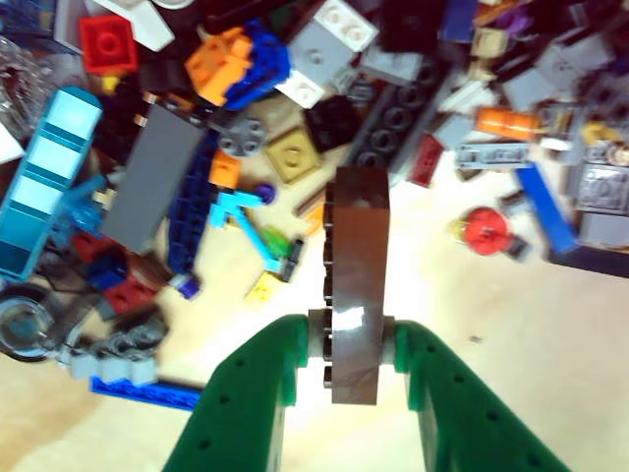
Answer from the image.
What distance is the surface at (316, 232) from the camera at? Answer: 8.2 inches
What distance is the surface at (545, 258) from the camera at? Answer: 8.4 inches
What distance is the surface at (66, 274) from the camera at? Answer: 8.0 inches
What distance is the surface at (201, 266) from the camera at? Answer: 8.7 inches
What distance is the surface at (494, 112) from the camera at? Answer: 7.2 inches
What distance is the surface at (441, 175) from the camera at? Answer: 8.1 inches
